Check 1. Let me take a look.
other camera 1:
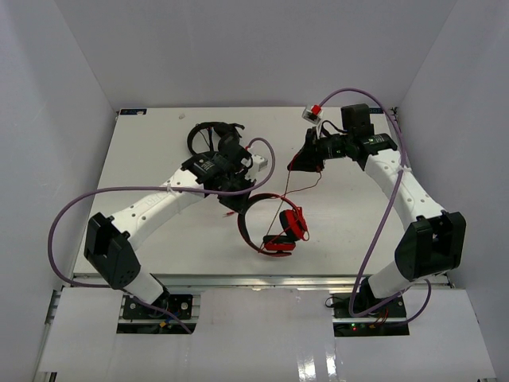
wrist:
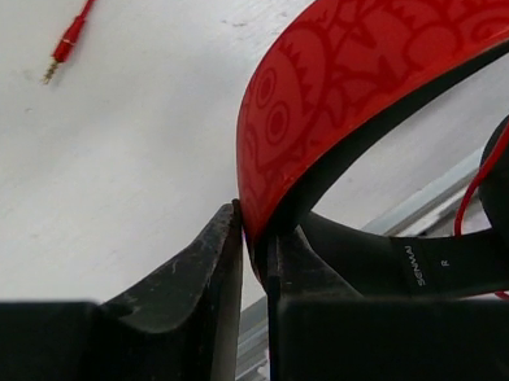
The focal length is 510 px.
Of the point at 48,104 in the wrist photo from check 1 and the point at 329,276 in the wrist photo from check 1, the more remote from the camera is the point at 48,104 in the wrist photo from check 1.
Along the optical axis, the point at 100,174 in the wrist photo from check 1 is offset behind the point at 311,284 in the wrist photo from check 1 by 21.0 centimeters.
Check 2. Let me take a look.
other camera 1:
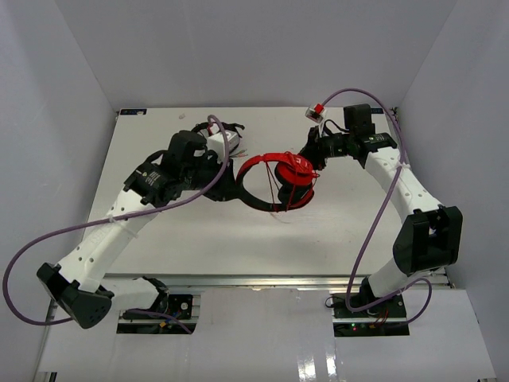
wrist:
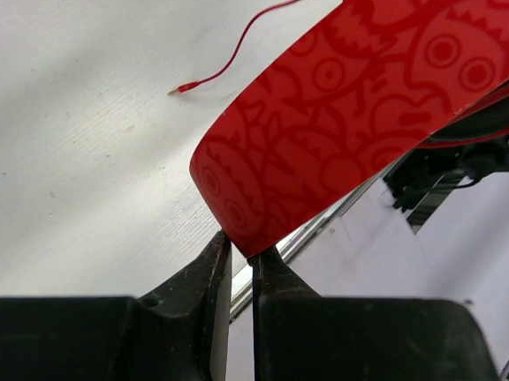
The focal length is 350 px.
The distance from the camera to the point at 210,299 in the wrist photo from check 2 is 7.9 centimeters.
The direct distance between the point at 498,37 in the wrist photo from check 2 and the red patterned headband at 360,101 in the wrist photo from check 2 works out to 2.9 centimeters.
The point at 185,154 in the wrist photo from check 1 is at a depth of 29.8 centimeters.
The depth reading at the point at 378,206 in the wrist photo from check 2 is 51.0 centimeters.
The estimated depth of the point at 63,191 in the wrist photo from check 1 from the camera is 29.9 centimeters.
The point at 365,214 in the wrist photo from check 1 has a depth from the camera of 33.7 centimeters.
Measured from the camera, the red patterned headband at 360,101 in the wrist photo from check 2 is 8.2 centimeters away.
